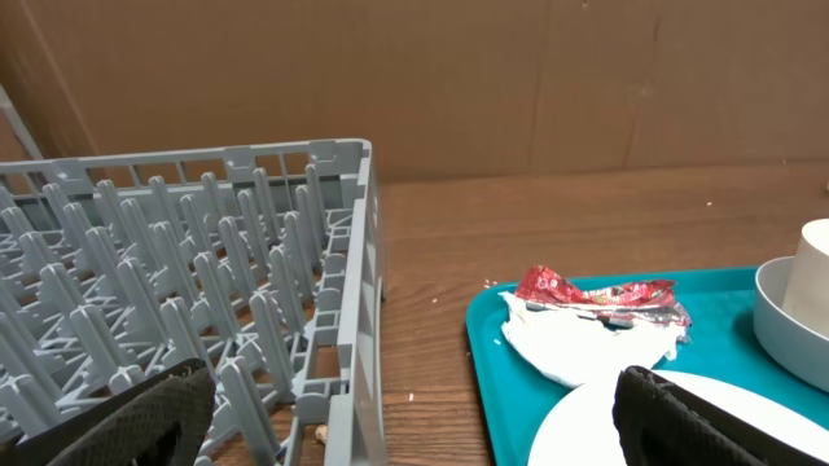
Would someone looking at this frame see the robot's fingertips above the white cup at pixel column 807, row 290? no
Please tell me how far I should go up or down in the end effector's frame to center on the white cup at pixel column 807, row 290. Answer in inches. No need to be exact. down by 3 inches
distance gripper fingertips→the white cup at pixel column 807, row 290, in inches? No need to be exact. 12 inches
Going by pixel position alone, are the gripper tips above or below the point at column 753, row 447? above
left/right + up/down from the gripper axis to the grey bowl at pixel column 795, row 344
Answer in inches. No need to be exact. right by 10 inches and down by 4 inches
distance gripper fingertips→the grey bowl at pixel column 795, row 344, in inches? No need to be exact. 12 inches
